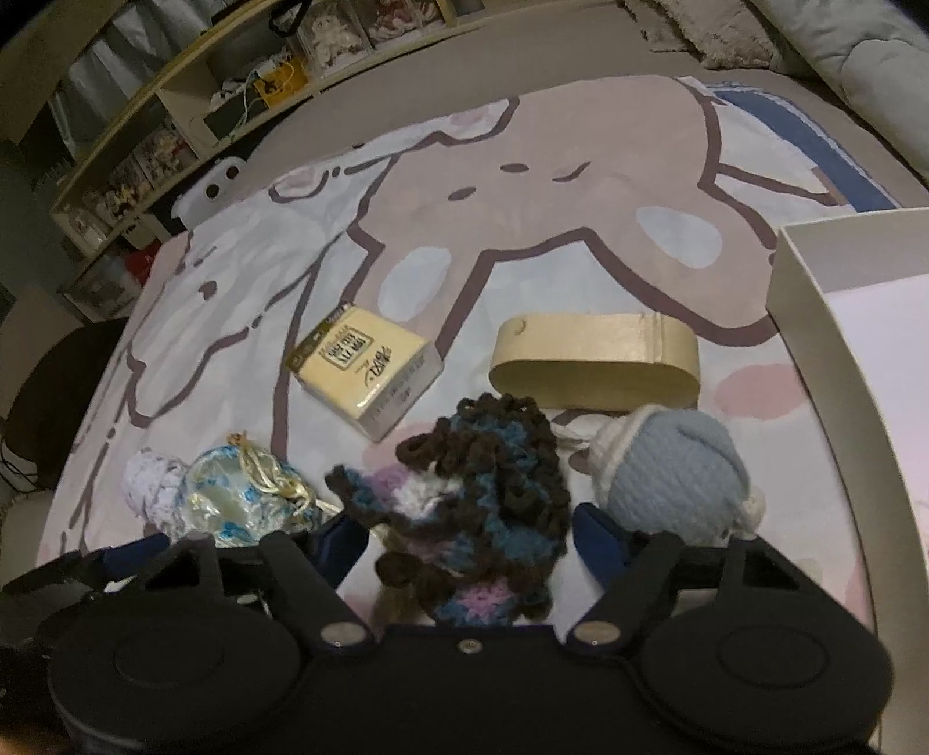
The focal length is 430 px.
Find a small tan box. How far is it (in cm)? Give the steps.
Location: (369, 368)
Endpoints: (329, 404), (398, 325)
Apparent size = √((398 − 329)² + (404 − 325)²) = 105 px
Actual size ≈ 5.2 cm
Depth = focal length × actual size / apparent size = 430 × 5.2 / 105 = 21.3 cm
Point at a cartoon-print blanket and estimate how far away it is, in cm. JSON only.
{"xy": [630, 192], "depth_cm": 24.7}
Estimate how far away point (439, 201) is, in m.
0.305
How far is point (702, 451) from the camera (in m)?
0.119
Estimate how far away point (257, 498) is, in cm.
18.0
